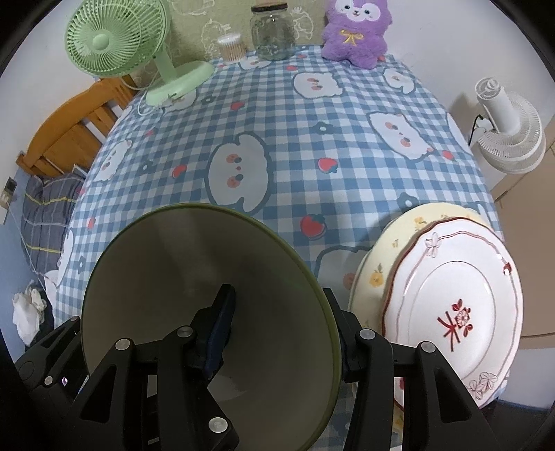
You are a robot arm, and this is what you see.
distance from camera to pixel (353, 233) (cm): 19.6
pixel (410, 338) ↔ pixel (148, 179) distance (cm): 35.4
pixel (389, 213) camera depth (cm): 19.8
